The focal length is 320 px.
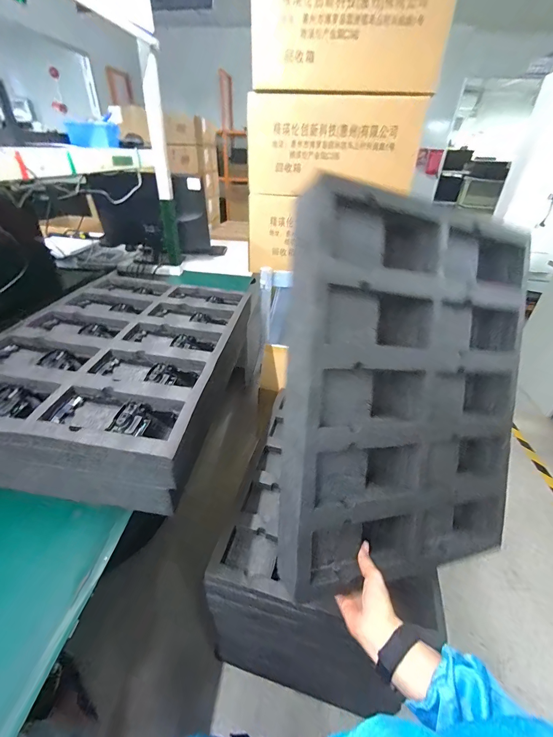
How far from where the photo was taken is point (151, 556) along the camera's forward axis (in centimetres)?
112.5

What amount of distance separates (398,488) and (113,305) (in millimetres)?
740

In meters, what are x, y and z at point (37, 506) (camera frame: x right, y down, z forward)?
(-0.378, 0.218, 0.499)

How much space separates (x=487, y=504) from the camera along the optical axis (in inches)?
23.25

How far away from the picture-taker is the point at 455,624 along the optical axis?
3.397ft

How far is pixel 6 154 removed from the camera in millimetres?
594

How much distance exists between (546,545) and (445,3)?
175.7 cm

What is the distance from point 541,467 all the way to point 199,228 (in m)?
1.93

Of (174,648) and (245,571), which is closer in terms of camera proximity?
(245,571)

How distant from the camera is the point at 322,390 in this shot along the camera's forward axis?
1.440 ft

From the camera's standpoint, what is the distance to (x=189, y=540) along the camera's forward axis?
1134 millimetres

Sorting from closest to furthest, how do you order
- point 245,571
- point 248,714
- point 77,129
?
point 245,571 → point 248,714 → point 77,129

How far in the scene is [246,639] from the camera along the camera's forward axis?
2.379ft

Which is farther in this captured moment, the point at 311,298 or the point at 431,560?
the point at 431,560

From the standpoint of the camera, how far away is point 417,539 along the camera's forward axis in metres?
0.53

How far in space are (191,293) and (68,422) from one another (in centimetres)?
50.3

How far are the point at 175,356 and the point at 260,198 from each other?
73.0 centimetres

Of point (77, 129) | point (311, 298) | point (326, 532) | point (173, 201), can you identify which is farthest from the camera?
point (173, 201)

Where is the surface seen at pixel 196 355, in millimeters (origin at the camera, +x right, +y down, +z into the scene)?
(-154, -26, 606)

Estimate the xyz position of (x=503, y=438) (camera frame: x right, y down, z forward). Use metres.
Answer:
(0.420, 0.130, 0.584)

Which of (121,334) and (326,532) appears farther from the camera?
(121,334)

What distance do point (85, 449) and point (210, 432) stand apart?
42.92 inches

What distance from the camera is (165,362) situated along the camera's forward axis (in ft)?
1.98
